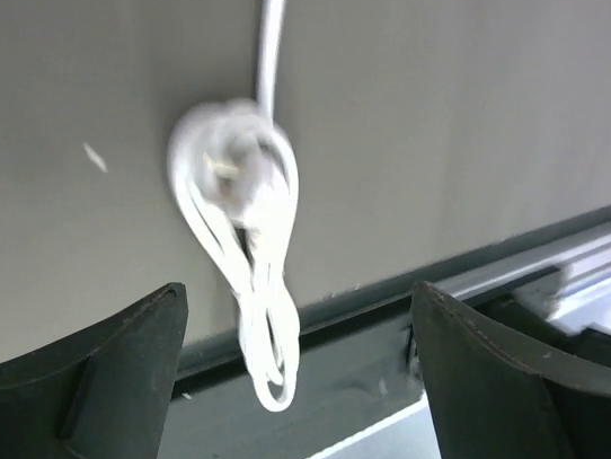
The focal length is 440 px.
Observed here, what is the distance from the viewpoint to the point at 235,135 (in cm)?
20.6

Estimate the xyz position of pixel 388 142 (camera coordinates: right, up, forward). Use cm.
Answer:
(5.1, 5.3, 27.1)

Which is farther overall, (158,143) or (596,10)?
(596,10)

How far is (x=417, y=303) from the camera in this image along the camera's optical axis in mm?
139

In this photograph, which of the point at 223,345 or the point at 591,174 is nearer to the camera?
the point at 223,345

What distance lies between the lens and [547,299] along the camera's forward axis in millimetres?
453

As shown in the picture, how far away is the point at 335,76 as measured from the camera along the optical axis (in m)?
0.233

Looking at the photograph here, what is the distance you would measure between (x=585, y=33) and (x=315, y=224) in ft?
0.798

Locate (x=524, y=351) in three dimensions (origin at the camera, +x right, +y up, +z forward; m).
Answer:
(0.044, -0.024, 0.088)

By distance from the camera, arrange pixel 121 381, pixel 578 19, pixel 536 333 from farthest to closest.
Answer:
pixel 536 333, pixel 578 19, pixel 121 381

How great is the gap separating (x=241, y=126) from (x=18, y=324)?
142mm

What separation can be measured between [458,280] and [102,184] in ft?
0.952

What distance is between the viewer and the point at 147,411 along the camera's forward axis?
0.358 feet

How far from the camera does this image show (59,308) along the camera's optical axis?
0.693ft

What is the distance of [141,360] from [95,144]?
0.393 feet

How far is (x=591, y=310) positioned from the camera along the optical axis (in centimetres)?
54.1

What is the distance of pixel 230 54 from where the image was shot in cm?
20.2

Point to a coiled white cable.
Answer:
(249, 258)
